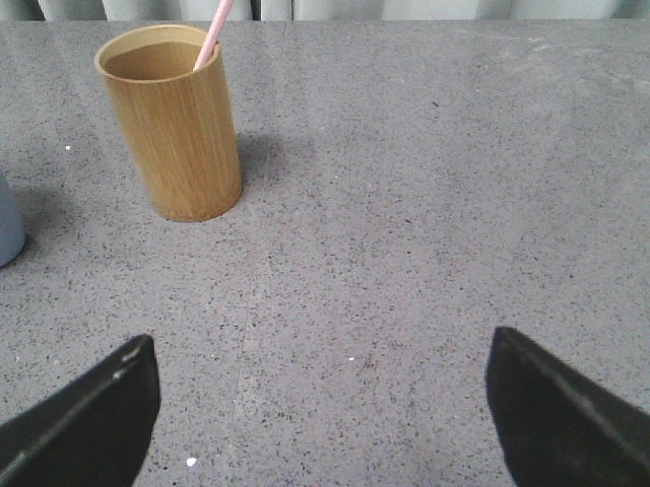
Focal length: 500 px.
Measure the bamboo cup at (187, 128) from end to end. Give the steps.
True size ≈ 14.6 cm
Edges: (146, 27), (222, 213)
Size in the image = √((222 - 146)² + (213 - 27)²) = 201 px
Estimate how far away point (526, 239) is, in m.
0.391
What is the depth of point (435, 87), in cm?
54.2
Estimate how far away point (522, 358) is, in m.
0.098
